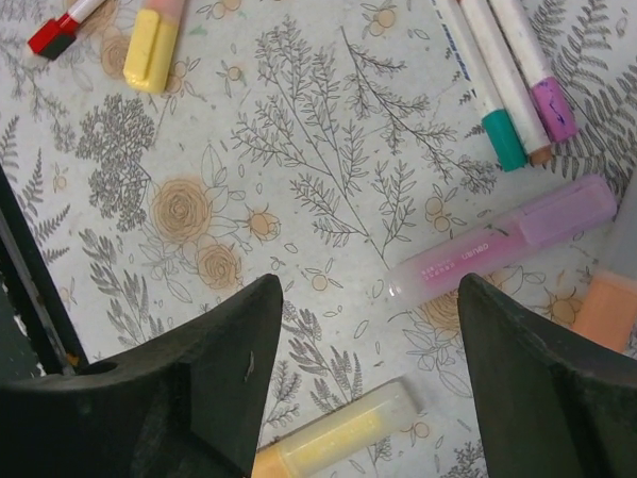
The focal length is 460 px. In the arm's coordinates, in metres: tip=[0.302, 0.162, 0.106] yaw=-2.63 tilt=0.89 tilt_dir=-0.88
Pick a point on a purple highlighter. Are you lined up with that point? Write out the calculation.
Purple highlighter: pixel (577, 207)
Spot straight below the gripper: (410, 262)
Error right in the picture ≈ 0.081 m
Error up in the picture ≈ 0.027 m
Picture right, in the arm's axes = (cos(yaw), sin(yaw)) = (cos(-2.63), sin(-2.63)) = (-0.872, -0.490)
Picture up, in the arm's axes = (-sin(yaw), cos(yaw)) = (0.490, -0.872)
Move = error right × picture right + error up × picture up = 0.081 × (-0.872, -0.490) + 0.027 × (0.490, -0.872) = (-0.057, -0.063) m
New position = tip + move = (0.302, 0.162) + (-0.057, -0.063) = (0.245, 0.099) m
Distance to move = √((-0.057)² + (-0.063)²) = 0.085 m
Lined up (within 0.02 m)? 0.085 ≥ 0.02, so no
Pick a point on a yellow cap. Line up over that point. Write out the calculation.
Yellow cap: pixel (149, 56)
Spot straight below the gripper: (410, 262)
Error right in the picture ≈ -0.149 m
Error up in the picture ≈ 0.117 m
Picture right, in the arm's axes = (cos(yaw), sin(yaw)) = (cos(-2.63), sin(-2.63)) = (-0.872, -0.490)
Picture up, in the arm's axes = (-sin(yaw), cos(yaw)) = (0.490, -0.872)
Move = error right × picture right + error up × picture up = -0.149 × (-0.872, -0.490) + 0.117 × (0.490, -0.872) = (0.187, -0.029) m
New position = tip + move = (0.302, 0.162) + (0.187, -0.029) = (0.489, 0.133) m
Distance to move = √(0.187² + (-0.029)²) = 0.189 m
Lined up before the move (within 0.02 m)? 0.189 ≥ 0.02, so no
